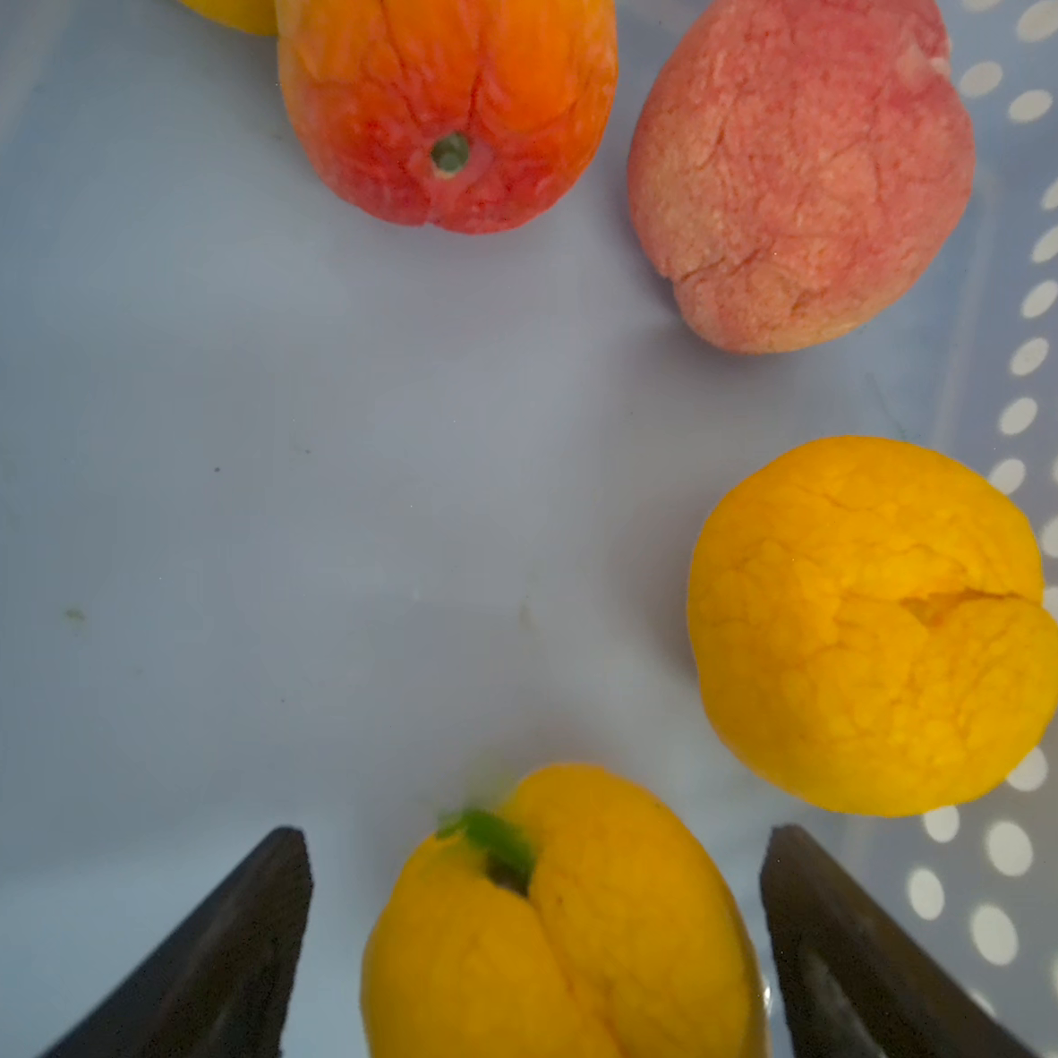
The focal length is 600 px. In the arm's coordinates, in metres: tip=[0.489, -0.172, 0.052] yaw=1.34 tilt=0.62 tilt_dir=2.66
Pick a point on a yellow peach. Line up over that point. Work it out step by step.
Yellow peach: at (561, 938)
Spot straight below the gripper: (539, 863)
Gap right in the picture ≈ -0.001 m
Gap up in the picture ≈ -0.002 m
Picture right, in the arm's axes = (cos(yaw), sin(yaw)) = (cos(1.34), sin(1.34)) = (0.229, 0.973)
Picture up, in the arm's axes = (-sin(yaw), cos(yaw)) = (-0.973, 0.229)
Move = gap right · picture right + gap up · picture up = -0.001 · (0.229, 0.973) + (-0.002) · (-0.973, 0.229) = (0.002, -0.001) m
Goal = tip + move = (0.489, -0.172) + (0.002, -0.001) = (0.491, -0.173) m
Length of the move = √(0.002² + (-0.001)²) = 0.002 m
Already lined up (within 0.02 m)? 0.002 < 0.02, so yes
